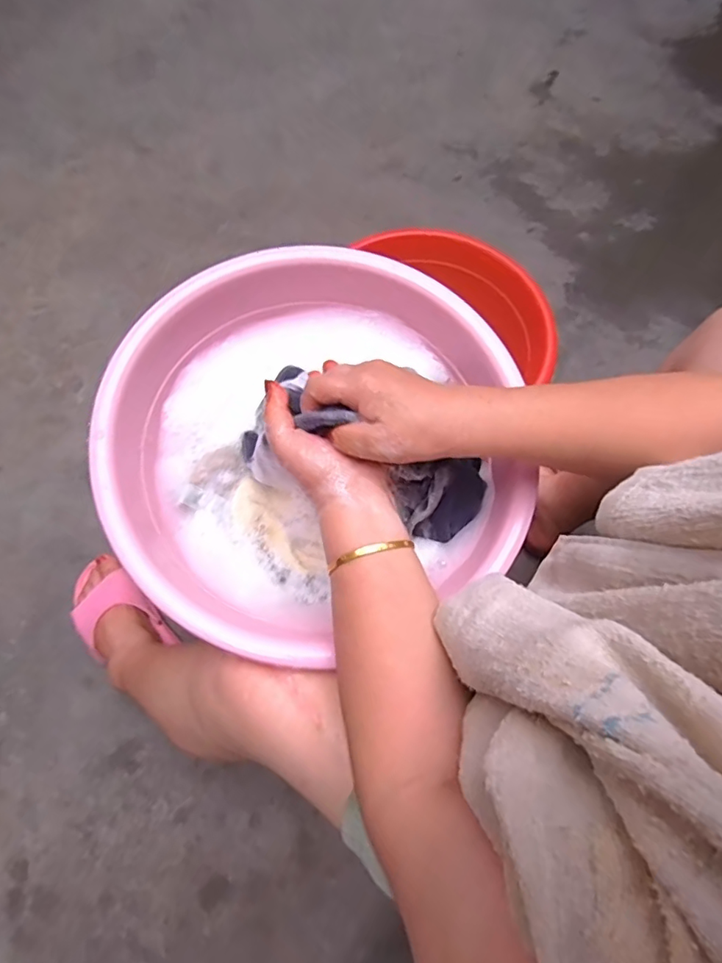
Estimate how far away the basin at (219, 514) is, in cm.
47.6
